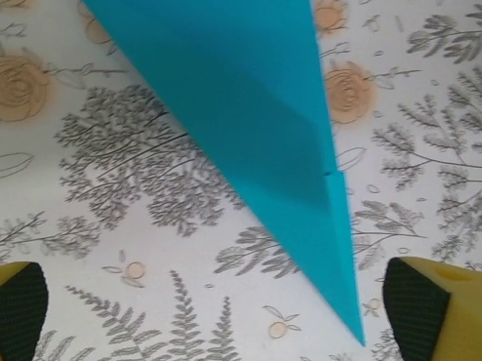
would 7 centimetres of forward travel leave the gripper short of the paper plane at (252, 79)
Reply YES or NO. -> YES
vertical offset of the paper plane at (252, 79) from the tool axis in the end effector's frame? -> 2.1 centimetres up
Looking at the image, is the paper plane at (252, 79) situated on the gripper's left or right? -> right
